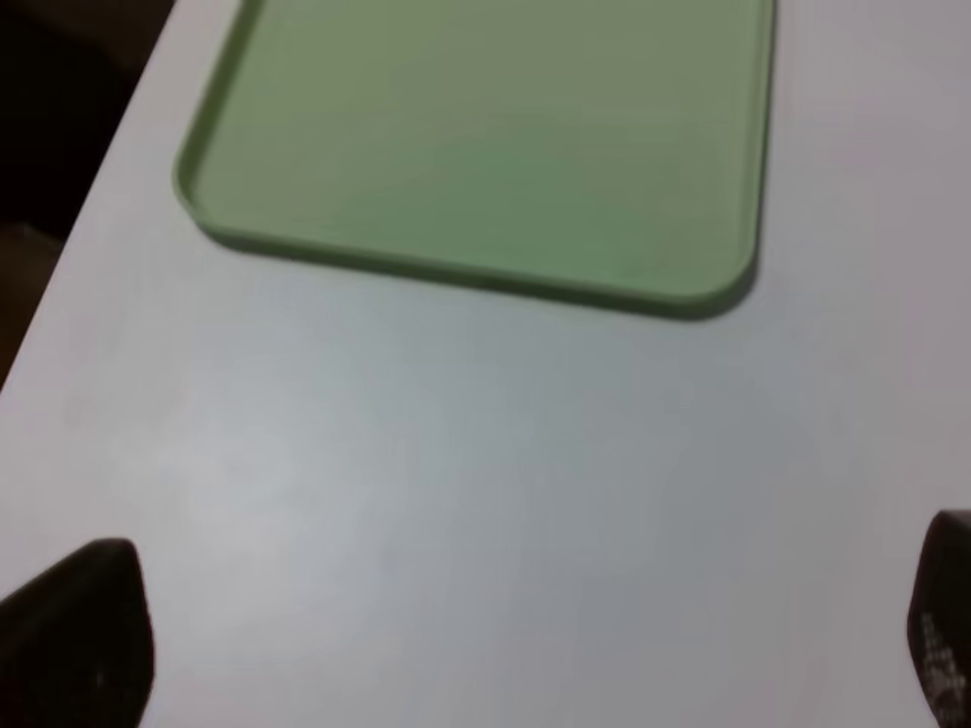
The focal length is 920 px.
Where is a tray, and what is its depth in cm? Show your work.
Pixel: (543, 147)
Edge pixels: (190, 131), (762, 159)
Size in the image = √((762 − 190)² + (159 − 131)²) = 573 px
Actual size ≈ 24.8 cm
Depth = focal length × actual size / size in the image = 920 × 24.8 / 573 = 39.8 cm
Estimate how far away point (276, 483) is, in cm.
34.3
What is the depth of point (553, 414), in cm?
35.1
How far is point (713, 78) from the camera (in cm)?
41.6
